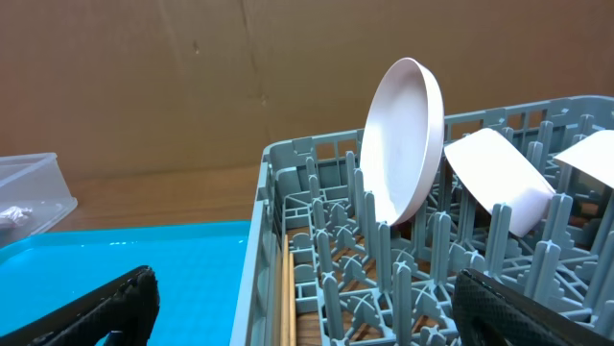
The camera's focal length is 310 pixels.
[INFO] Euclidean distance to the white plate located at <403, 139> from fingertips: 11.9 inches.
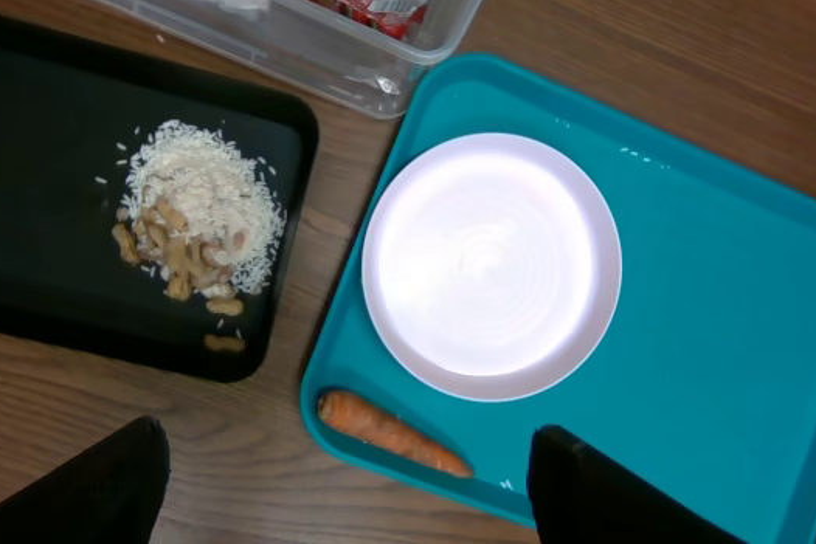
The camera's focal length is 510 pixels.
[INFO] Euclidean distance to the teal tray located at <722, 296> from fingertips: 16.3 inches.
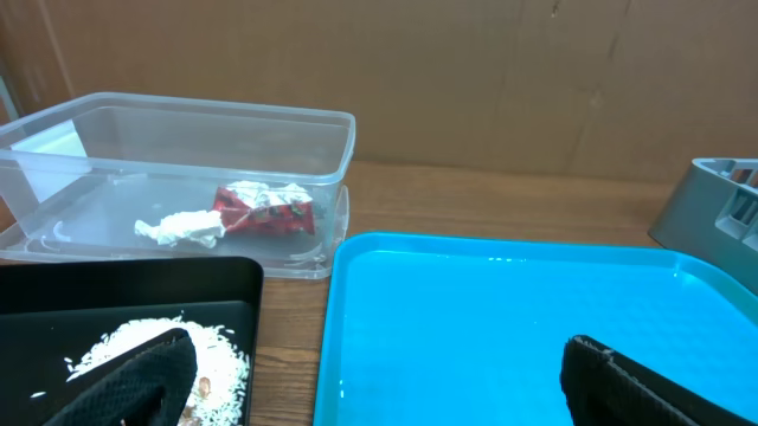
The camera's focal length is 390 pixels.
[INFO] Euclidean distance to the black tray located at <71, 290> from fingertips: 12.8 inches.
